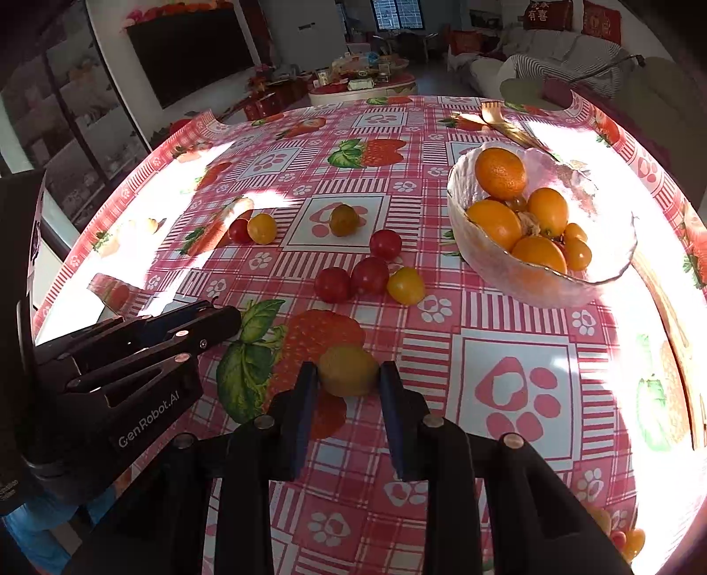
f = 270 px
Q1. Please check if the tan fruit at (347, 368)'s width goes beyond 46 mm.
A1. Nope

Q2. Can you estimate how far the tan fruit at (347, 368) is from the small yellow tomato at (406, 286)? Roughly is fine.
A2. 53 mm

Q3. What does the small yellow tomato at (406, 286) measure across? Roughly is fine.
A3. 18 mm

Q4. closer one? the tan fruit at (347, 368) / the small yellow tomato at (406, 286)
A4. The tan fruit

